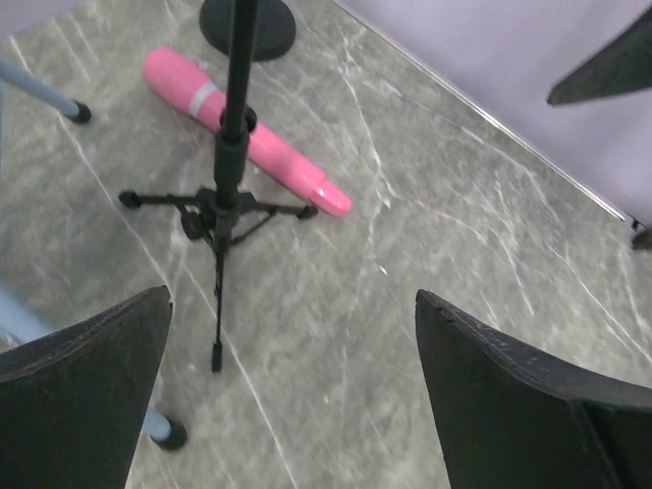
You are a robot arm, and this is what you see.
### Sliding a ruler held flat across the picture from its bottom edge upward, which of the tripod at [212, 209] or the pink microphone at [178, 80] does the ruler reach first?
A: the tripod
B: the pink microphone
A

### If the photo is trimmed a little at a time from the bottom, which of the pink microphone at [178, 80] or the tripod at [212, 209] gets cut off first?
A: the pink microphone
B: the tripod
B

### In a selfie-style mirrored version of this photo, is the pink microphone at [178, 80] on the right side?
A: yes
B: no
A

